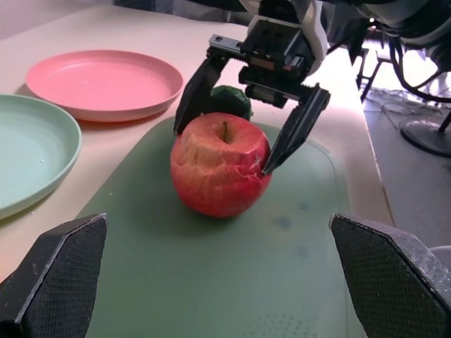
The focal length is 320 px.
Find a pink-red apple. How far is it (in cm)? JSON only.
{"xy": [221, 151], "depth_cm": 21.5}
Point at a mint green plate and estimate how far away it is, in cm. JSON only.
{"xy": [3, 150], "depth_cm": 30.2}
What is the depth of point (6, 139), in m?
0.315
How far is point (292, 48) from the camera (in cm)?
22.7
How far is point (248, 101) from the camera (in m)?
0.304
